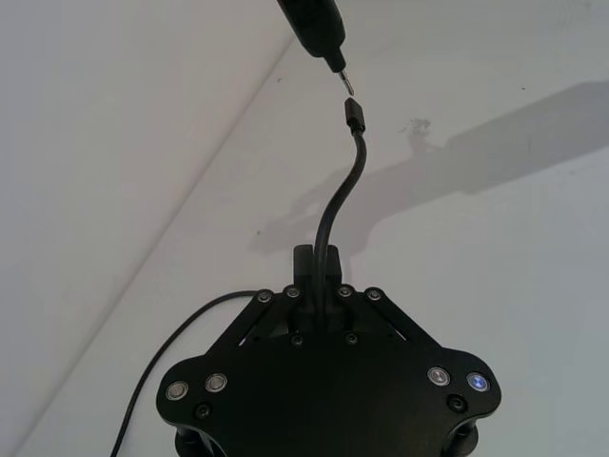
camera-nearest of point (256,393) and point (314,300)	Point (256,393).
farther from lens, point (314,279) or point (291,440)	Point (314,279).
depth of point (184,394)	9.7 cm.
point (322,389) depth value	9.7 cm.
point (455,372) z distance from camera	10.0 cm.
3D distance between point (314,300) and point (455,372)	5.7 cm.
